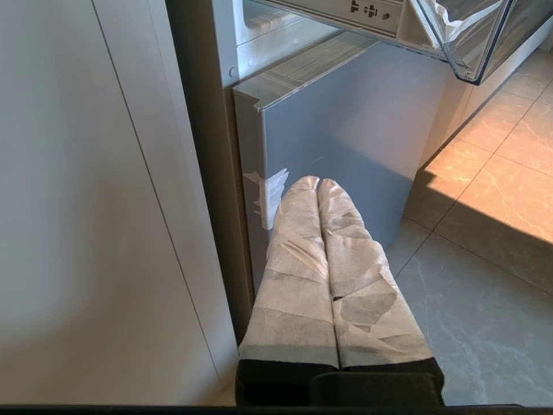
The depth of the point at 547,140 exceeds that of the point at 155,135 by 49 inches.
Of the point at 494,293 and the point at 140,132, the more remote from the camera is the point at 494,293.
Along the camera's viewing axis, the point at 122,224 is 16 inches out.
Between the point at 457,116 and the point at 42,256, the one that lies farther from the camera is the point at 457,116.
